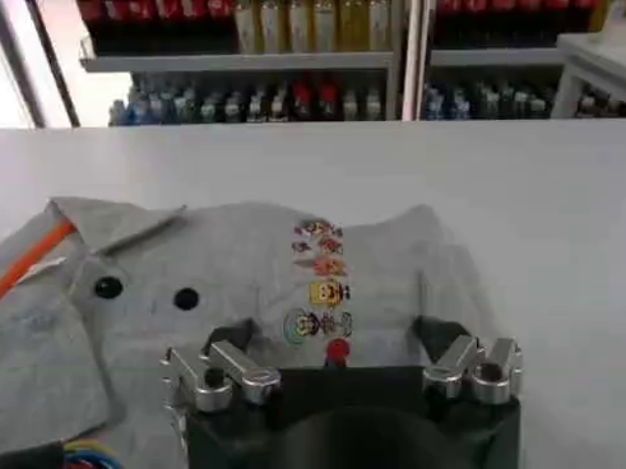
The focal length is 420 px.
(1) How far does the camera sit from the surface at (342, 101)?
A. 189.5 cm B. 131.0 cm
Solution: B.
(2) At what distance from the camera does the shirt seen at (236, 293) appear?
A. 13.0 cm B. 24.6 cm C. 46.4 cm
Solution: B.
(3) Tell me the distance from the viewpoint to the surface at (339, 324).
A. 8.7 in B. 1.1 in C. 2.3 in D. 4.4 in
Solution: A.
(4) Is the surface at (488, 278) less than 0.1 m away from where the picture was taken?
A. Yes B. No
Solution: B.
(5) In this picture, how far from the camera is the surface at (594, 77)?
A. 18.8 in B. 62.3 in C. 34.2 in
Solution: C.
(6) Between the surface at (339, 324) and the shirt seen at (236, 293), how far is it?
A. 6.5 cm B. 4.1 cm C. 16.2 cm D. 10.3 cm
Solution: A.
